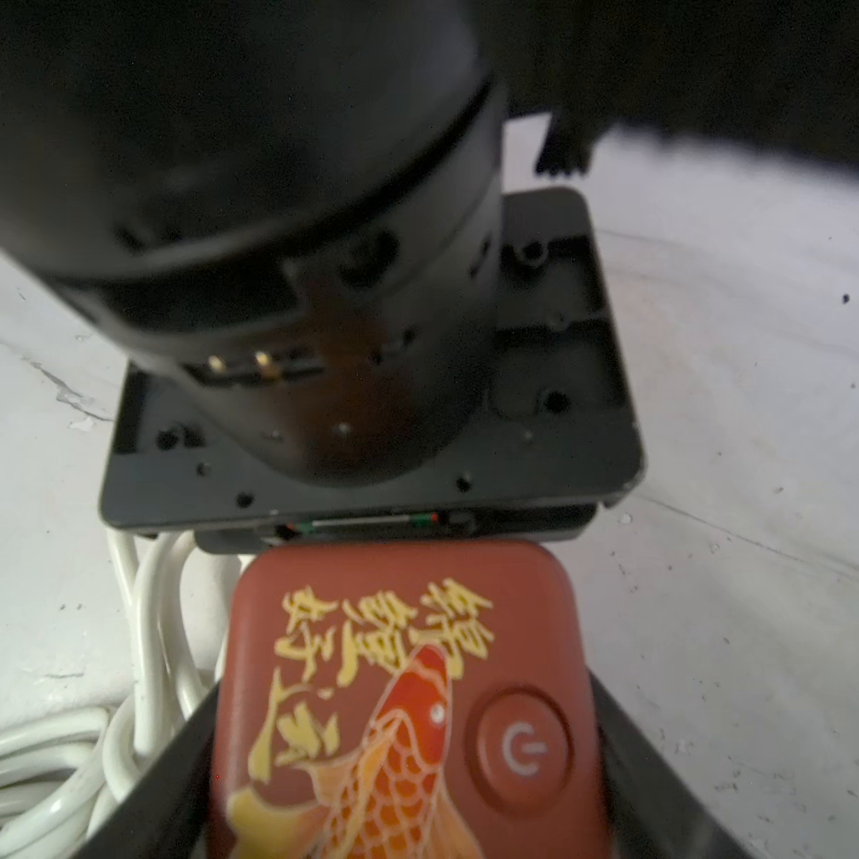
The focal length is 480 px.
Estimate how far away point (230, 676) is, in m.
0.07
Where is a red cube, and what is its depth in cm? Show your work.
Position in the image: (392, 699)
Opposite edges: (219, 700), (593, 700)
Size in the image = 593 - 219 = 374 px
True size ≈ 5.5 cm
Distance from the camera = focal length · true size / size in the image = 480 · 5.5 / 374 = 7.1 cm
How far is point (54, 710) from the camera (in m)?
0.17
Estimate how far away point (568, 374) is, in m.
0.09
